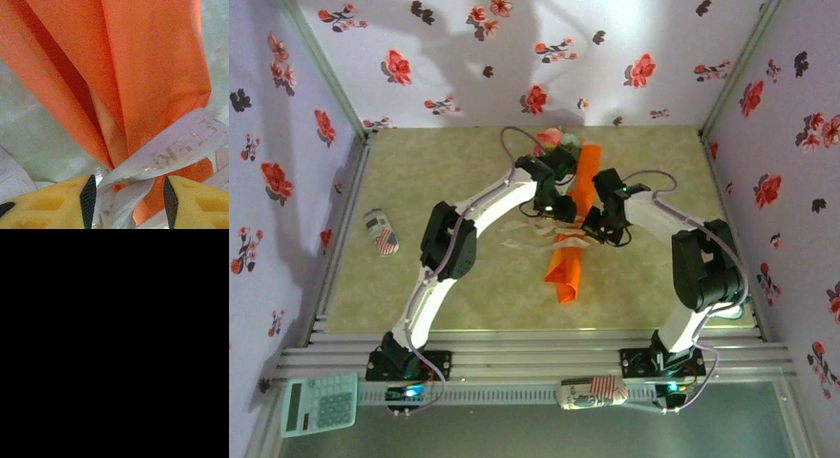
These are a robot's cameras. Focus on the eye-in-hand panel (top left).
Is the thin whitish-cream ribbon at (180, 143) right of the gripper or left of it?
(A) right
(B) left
(A)
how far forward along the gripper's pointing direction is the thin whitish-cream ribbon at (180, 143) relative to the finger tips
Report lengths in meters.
0.011m
